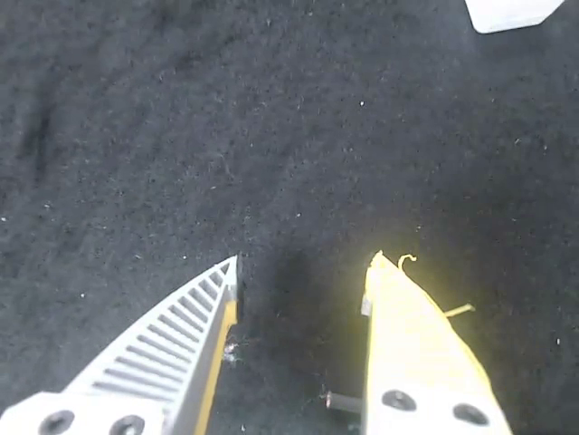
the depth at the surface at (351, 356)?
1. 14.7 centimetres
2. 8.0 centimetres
1
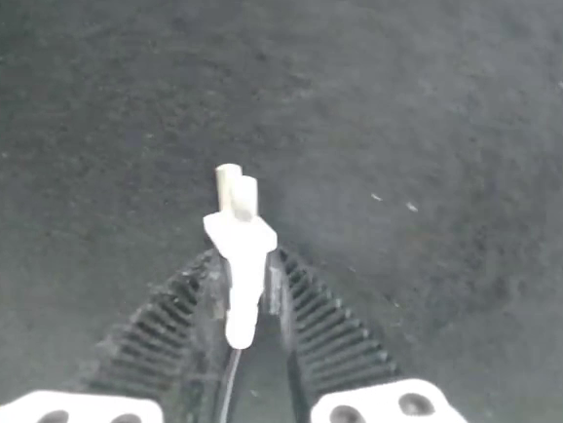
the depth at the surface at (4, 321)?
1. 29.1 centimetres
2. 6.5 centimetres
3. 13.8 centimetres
3
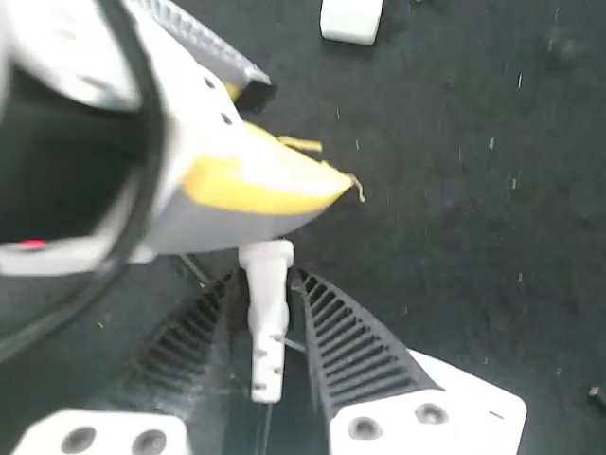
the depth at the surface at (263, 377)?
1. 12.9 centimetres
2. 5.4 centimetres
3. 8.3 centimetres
1
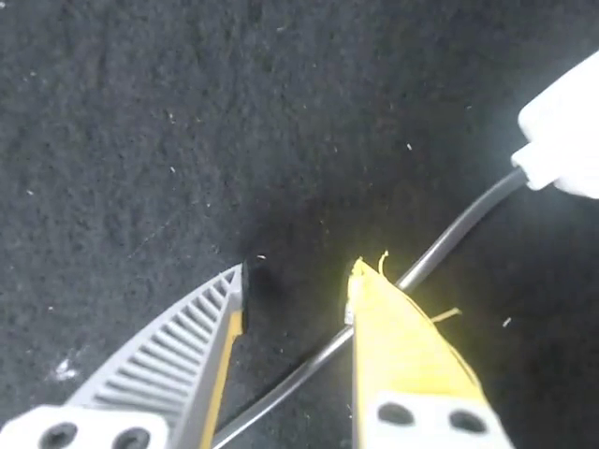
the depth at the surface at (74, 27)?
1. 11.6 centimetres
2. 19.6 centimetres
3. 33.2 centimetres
1
